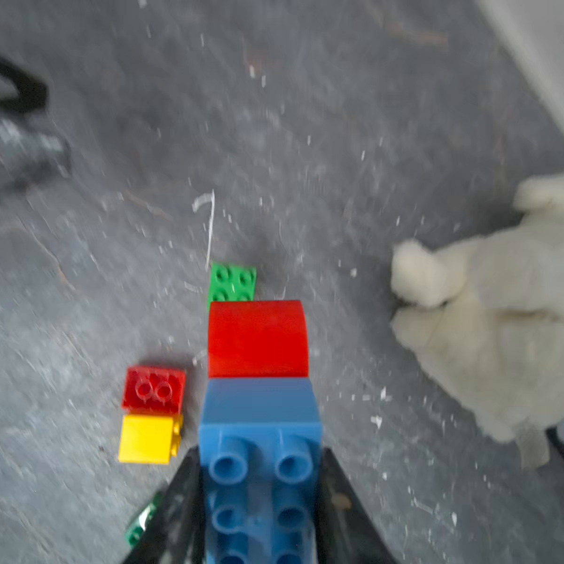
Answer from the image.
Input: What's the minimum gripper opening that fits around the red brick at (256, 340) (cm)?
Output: 3.1
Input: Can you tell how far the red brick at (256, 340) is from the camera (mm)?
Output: 99
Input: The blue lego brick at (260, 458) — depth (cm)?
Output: 7.9
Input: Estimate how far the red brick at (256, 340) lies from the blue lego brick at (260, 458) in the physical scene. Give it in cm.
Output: 3.1
